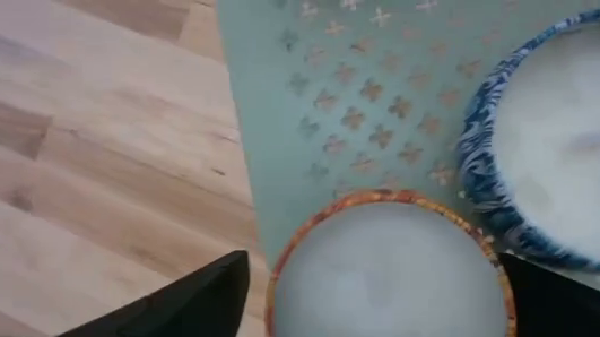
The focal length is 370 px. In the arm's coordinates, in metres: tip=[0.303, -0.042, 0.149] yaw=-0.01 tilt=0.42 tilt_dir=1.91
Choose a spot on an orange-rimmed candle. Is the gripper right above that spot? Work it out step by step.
Orange-rimmed candle: at (389, 300)
Where the gripper would land: (373, 267)
Error right in the picture ≈ 0.004 m
Error up in the picture ≈ -0.009 m
Picture right, in the arm's axes = (cos(yaw), sin(yaw)) = (cos(-0.01), sin(-0.01)) = (1.000, -0.010)
Picture up, in the arm's axes = (-sin(yaw), cos(yaw)) = (0.010, 1.000)
Move = error right · picture right + error up · picture up = 0.004 · (1.000, -0.010) + (-0.009) · (0.010, 1.000) = (0.004, -0.009) m
Goal = tip + move = (0.303, -0.042) + (0.004, -0.009) = (0.307, -0.051) m
Distance to move = √(0.004² + (-0.009)²) = 0.010 m
Lined up (within 0.02 m)? 0.010 < 0.02, so yes
